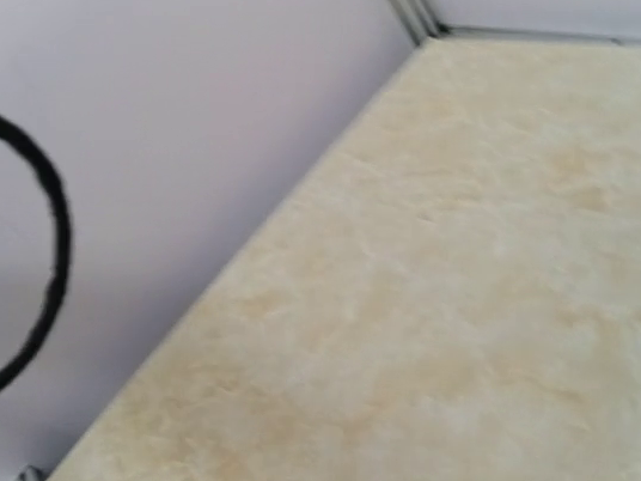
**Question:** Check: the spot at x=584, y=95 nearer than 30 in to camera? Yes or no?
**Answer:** Yes.

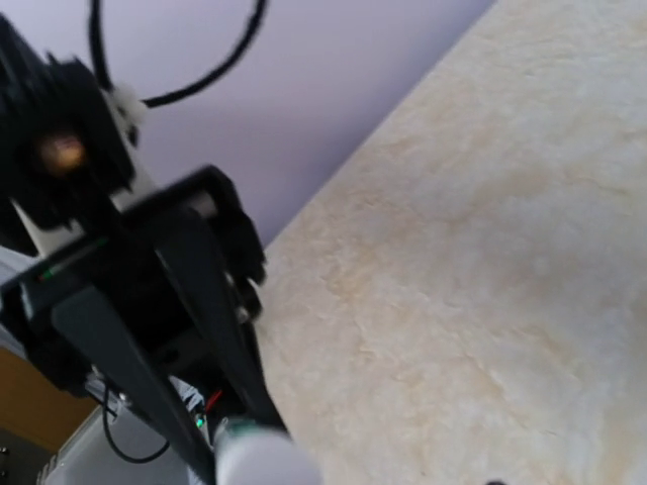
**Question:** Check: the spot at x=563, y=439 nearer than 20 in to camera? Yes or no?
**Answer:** Yes.

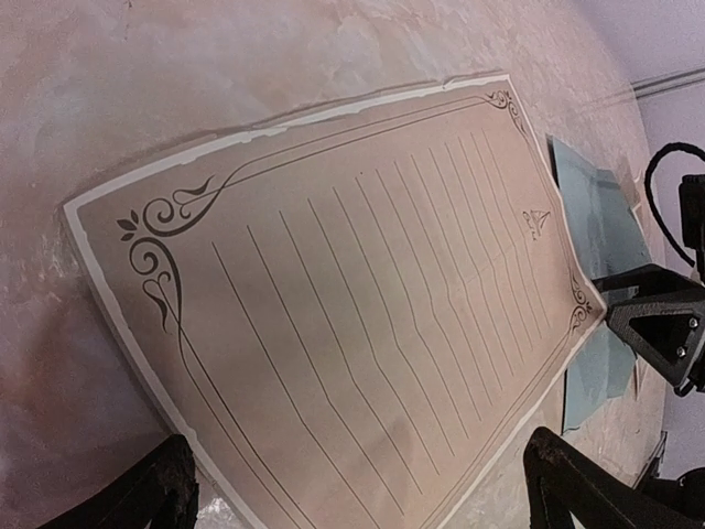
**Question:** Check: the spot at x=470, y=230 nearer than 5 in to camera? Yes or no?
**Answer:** No.

